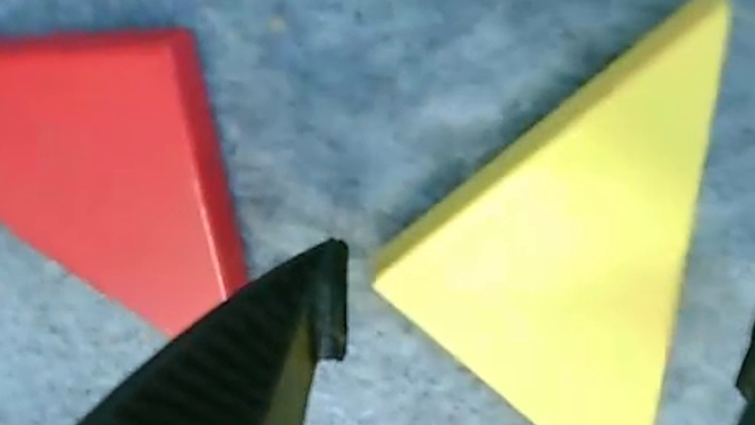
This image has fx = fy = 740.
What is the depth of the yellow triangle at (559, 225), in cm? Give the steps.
Actual span ≈ 3.8 cm
Edge pixels: (441, 203), (686, 250)
Apparent span = √((686 − 441)² + (250 − 203)²) = 249 px
Distance = focal length × actual span / apparent span = 740 × 3.8 / 249 = 11.3 cm
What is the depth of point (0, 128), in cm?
11.9
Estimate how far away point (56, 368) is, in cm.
15.4
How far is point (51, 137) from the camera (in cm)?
11.9
